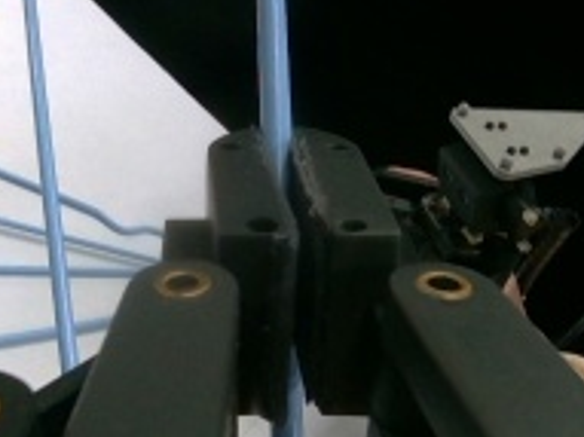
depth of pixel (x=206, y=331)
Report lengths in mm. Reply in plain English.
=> Relative to the camera, pixel (x=206, y=331) sits at a depth of 71mm.
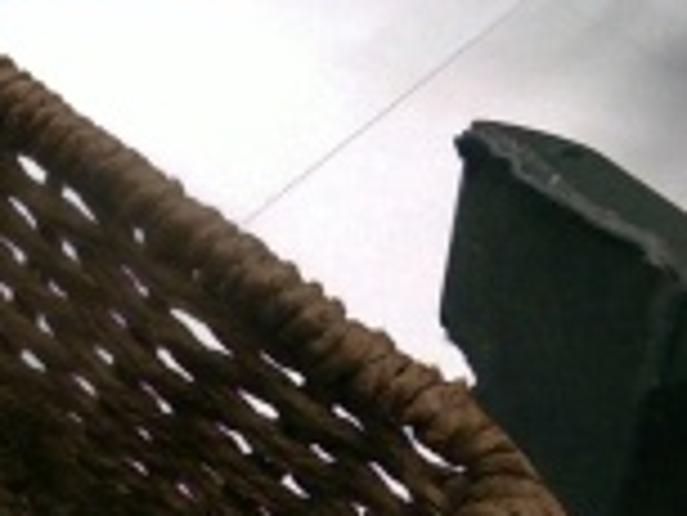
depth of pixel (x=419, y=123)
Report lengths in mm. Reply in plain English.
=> Relative to the camera, pixel (x=419, y=123) sits at a depth of 355mm.
